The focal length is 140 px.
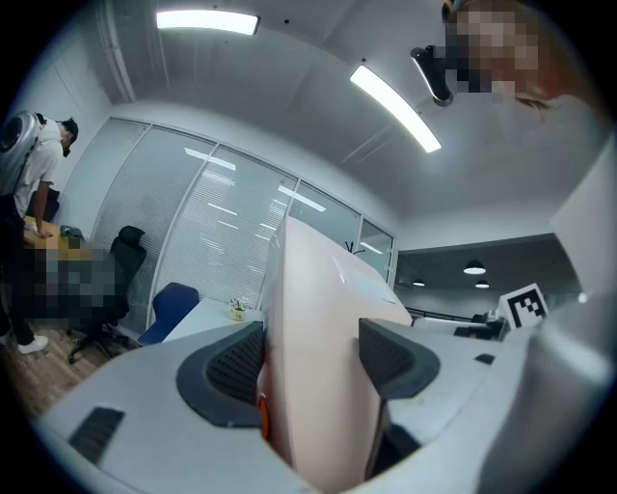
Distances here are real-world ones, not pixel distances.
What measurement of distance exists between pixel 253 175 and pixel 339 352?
1766mm

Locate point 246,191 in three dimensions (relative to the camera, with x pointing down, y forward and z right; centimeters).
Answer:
(-59.2, 142.4, -67.5)

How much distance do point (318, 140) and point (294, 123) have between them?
45.1 cm

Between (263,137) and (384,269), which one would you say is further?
(384,269)

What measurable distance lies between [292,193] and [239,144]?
0.883 m

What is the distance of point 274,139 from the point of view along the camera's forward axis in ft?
5.250

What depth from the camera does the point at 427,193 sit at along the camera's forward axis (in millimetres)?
2141

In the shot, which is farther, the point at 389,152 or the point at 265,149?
the point at 389,152

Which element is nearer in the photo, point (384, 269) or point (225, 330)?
point (225, 330)

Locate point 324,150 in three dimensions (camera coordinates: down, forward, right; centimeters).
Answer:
(-143.8, 193.4, 22.6)

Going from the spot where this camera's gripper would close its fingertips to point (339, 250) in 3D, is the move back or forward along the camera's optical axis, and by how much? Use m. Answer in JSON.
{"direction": "forward", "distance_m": 0.067}

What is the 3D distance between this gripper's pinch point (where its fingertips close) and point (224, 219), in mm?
1502

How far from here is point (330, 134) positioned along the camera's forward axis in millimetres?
2025

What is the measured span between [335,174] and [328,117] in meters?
0.987

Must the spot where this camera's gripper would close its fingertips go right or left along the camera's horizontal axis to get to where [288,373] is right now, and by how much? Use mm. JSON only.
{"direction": "left", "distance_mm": 18}

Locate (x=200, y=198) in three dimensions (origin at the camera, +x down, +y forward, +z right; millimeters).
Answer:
(-485, 1206, -1092)

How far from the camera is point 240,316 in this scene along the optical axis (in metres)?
0.928

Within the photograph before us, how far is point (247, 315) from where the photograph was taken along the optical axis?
1.099 metres

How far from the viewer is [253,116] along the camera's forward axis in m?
1.486

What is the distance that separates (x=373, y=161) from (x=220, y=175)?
257.1 centimetres

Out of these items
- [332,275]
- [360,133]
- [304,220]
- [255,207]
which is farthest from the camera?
[360,133]

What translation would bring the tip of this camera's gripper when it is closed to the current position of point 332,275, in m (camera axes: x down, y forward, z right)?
(-0.027, 0.020, 0.013)

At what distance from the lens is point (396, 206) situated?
8.433 ft

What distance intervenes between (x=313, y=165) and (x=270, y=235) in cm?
114.6

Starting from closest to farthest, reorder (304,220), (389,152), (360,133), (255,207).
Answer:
(255,207)
(304,220)
(360,133)
(389,152)

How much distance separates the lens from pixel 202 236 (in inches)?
47.24

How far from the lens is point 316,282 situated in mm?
115
